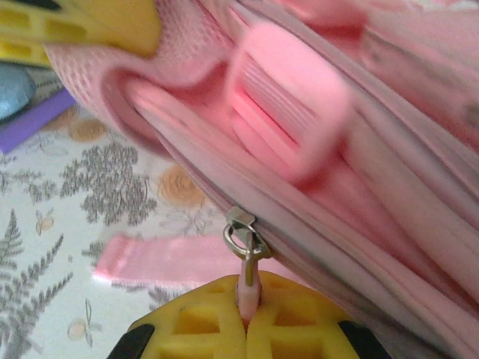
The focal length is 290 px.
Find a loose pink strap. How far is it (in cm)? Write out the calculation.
Location: (150, 262)
Opposite edges: (167, 238), (167, 286)
Apparent size = 286 - 238 = 48 px
Real size ≈ 2.8 cm
Distance = focal length × real size / apparent size = 290 × 2.8 / 48 = 16.9 cm
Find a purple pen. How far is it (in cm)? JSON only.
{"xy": [34, 120], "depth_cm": 23.4}
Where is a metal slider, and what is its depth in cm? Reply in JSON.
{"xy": [241, 232], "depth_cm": 7.1}
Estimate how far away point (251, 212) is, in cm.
6.7
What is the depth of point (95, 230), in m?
0.178
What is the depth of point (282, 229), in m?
0.065
